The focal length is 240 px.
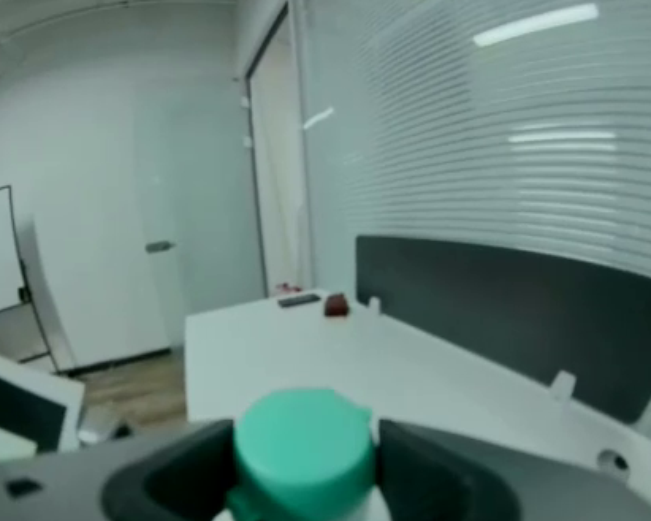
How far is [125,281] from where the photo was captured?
5.446 feet

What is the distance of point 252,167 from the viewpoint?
1.980 metres

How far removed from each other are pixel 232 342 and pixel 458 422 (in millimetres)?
576

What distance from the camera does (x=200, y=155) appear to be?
5.757 feet

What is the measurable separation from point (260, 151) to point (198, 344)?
210.7cm

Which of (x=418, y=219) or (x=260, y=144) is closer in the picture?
(x=418, y=219)

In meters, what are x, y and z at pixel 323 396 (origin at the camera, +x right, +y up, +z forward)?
(0.000, -0.057, 0.089)

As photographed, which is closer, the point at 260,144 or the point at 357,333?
the point at 357,333

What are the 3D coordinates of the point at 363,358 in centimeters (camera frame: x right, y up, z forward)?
(9.2, -22.4, 51.8)

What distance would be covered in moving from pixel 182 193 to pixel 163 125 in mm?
596

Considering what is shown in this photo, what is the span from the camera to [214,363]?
504 millimetres

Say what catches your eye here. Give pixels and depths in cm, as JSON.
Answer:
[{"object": "teal lid", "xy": [301, 453], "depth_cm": 6.2}]

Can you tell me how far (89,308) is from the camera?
148.1cm

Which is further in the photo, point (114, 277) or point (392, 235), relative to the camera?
point (114, 277)

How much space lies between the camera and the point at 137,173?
1530 millimetres

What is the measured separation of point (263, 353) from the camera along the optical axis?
1.804 ft

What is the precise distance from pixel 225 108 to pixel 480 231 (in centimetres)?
214.4

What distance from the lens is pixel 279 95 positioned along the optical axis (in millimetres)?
1913
